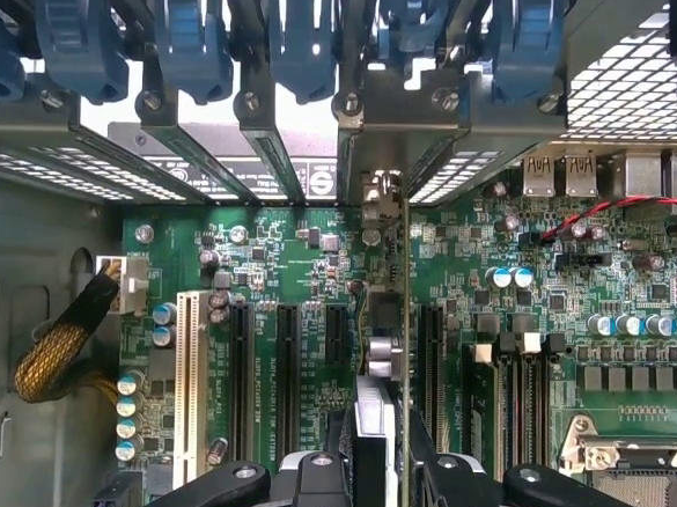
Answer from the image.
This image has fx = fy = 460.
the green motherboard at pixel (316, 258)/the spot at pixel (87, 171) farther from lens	the green motherboard at pixel (316, 258)
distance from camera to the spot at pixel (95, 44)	3.1 inches
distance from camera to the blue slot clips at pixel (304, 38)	3.1 inches
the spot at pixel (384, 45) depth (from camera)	3.5 inches
